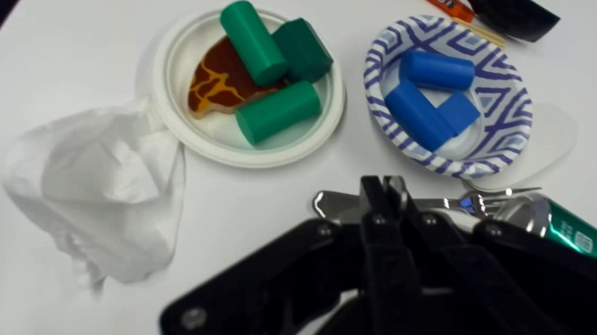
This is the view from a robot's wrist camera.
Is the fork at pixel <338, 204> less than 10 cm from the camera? No
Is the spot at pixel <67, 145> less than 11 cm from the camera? No
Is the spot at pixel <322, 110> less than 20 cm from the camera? No
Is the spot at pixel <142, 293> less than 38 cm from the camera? Yes
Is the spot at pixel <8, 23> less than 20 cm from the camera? No
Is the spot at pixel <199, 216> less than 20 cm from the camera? No
